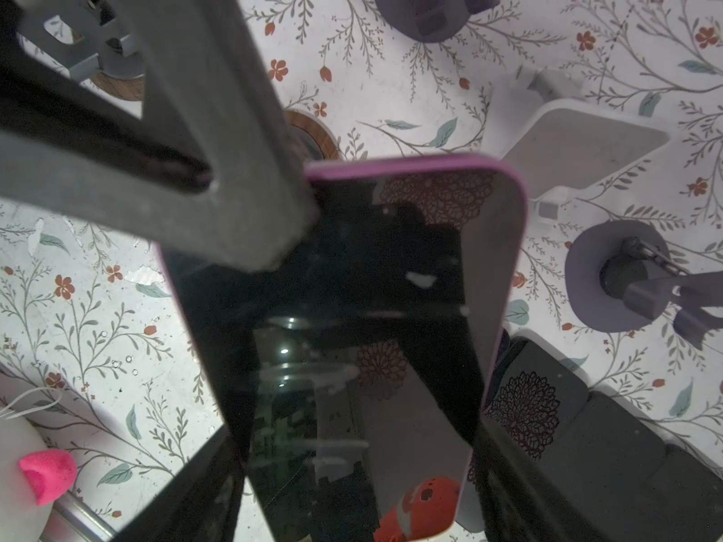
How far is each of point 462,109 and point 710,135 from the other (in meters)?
0.192

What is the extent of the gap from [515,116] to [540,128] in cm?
9.1

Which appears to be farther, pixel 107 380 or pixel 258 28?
pixel 107 380

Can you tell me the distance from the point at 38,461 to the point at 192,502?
267 millimetres

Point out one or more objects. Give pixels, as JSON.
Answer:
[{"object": "phone", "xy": [353, 301]}]

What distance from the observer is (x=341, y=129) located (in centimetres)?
24.2

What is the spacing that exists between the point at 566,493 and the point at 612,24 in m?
0.347

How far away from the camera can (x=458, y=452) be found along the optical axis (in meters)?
0.087

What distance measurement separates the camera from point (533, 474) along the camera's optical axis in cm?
7.0

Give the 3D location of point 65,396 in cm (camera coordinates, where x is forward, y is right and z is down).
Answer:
(26.5, -25.6, 10.2)

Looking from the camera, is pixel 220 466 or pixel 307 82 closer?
pixel 220 466

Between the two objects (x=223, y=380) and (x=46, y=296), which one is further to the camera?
(x=46, y=296)

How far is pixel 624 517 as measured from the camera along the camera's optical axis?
0.807 ft

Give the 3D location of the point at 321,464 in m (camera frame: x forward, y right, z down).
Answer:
(0.085, -0.011, 0.050)

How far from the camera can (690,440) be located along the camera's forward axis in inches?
9.80

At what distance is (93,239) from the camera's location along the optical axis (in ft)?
0.838

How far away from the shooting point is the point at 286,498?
0.304ft

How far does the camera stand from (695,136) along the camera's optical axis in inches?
9.16
